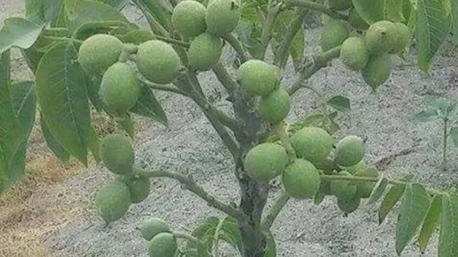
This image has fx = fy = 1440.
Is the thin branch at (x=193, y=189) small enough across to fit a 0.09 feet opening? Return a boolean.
True
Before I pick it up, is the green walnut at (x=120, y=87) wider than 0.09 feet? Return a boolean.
True
